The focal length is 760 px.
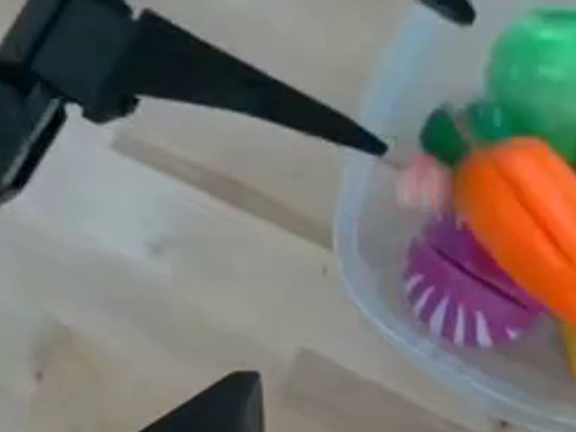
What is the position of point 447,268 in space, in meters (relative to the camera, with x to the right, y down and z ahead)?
(0.059, 0.019, 0.275)

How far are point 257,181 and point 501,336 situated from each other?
0.464ft

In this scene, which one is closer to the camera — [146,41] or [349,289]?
[146,41]

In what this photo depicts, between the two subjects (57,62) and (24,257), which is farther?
(24,257)

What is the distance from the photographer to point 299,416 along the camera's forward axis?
13.34 inches

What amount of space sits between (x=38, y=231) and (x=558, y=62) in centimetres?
27.2

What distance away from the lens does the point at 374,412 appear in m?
0.325

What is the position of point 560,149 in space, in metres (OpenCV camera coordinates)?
(0.095, -0.024, 0.259)

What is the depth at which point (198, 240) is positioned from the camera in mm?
370

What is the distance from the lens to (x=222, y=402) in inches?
3.69

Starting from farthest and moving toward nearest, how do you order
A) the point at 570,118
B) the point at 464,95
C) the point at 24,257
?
1. the point at 24,257
2. the point at 464,95
3. the point at 570,118

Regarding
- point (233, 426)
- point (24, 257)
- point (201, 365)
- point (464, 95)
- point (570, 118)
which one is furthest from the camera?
point (24, 257)

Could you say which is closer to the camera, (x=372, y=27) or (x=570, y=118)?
(x=570, y=118)

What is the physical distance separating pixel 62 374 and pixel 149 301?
0.062m

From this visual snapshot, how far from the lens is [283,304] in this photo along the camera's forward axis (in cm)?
34.8

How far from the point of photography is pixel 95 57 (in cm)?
17.5

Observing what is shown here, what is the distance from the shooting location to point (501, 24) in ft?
1.032

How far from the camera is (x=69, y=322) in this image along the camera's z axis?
395mm

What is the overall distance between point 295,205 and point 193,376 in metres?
0.093

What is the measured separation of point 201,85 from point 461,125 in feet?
0.405

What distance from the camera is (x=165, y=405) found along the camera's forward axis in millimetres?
367

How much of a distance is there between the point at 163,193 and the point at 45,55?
0.205m

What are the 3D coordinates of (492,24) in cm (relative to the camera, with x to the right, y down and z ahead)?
(8.6, -8.0, 31.7)
